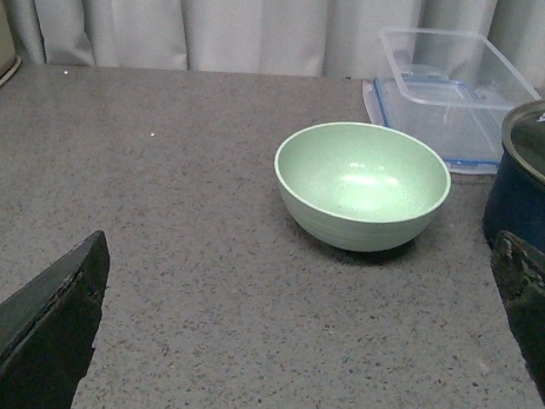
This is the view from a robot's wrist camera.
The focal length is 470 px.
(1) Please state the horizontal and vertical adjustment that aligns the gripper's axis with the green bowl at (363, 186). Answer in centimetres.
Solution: right 9.1 centimetres, down 18.1 centimetres
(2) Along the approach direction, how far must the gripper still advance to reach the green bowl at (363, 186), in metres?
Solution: 0.270 metres
